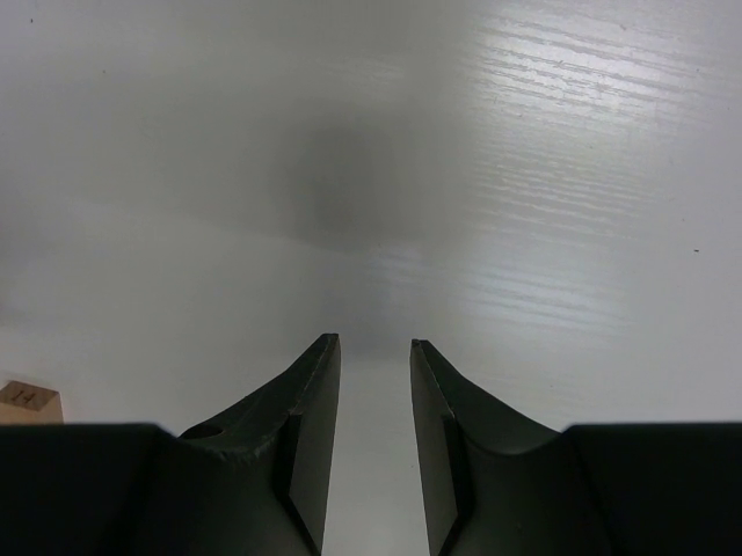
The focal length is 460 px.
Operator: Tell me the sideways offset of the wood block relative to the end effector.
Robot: left 170 mm
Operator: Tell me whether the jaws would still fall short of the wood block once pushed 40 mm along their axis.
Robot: no
